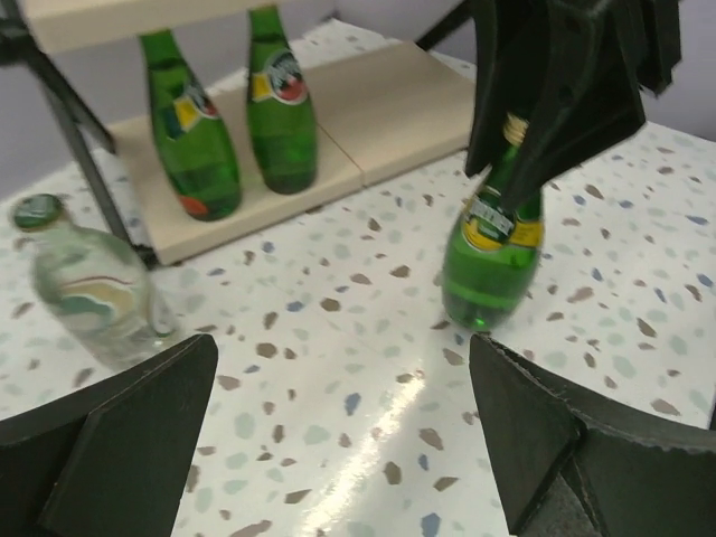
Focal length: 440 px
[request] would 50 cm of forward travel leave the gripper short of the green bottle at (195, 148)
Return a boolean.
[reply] false
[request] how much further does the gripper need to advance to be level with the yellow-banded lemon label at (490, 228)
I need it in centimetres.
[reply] 12.2 cm ahead.
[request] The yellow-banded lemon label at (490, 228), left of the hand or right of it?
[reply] From what I can see, right.
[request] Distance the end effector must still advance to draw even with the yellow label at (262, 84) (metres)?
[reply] Looks like 0.291 m.
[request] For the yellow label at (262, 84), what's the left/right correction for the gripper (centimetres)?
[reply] From here, 7.9 cm left.
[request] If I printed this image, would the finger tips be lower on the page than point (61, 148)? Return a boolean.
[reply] True.
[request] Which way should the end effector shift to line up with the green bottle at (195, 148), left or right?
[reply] Confirmed: left.
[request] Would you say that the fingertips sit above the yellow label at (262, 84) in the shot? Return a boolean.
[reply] False.
